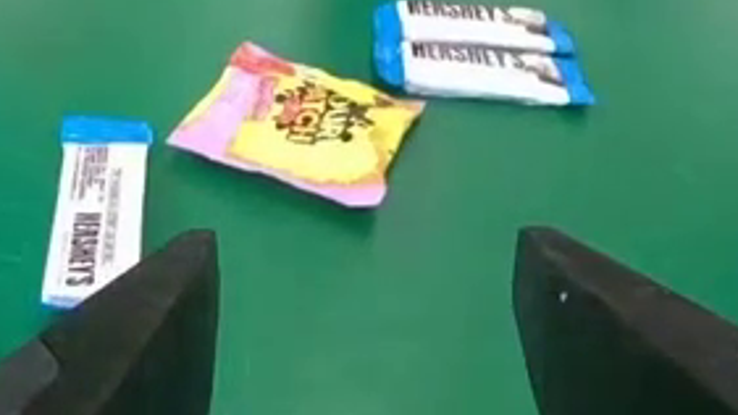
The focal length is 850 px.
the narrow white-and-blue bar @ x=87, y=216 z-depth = 0.282 m
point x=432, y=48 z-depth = 0.381 m
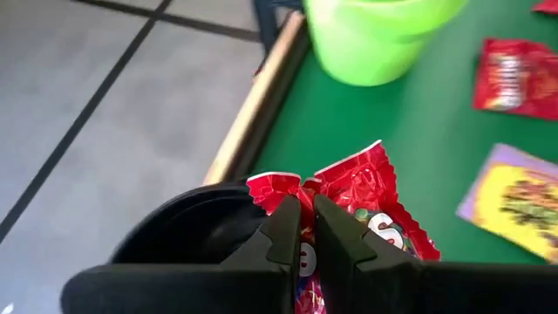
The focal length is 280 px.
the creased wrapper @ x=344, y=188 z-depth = 0.109 m
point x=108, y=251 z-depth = 1.201 m
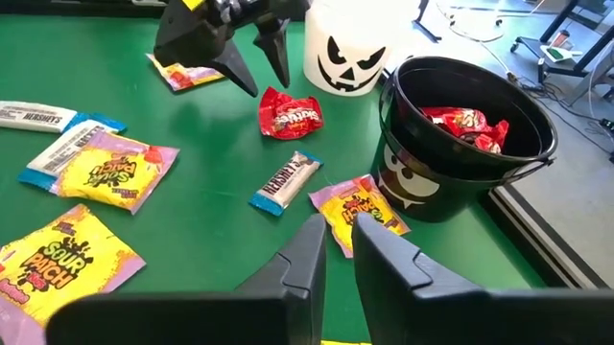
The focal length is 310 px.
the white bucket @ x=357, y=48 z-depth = 0.383 m
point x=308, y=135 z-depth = 0.376 m
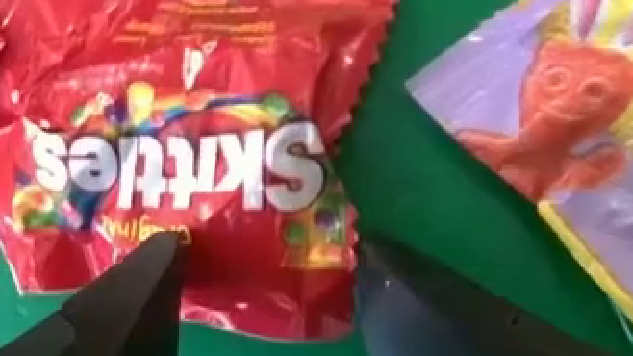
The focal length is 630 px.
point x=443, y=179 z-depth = 0.114 m
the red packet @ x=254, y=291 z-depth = 0.109 m
